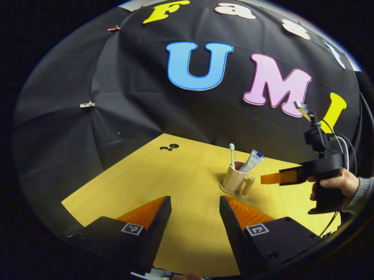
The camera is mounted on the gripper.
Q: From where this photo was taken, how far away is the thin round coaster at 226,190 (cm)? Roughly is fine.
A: Its depth is about 38 centimeters.
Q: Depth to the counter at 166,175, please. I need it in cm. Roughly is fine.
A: Roughly 44 centimeters from the viewpoint.
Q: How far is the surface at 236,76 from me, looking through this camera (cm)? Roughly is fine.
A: I'd estimate 48 centimeters.
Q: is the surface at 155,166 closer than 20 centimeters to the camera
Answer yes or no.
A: No
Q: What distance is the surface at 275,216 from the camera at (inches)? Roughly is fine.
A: The camera is 10 inches from the surface at 275,216.
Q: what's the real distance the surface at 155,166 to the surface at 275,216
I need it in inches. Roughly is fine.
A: I get 19 inches.
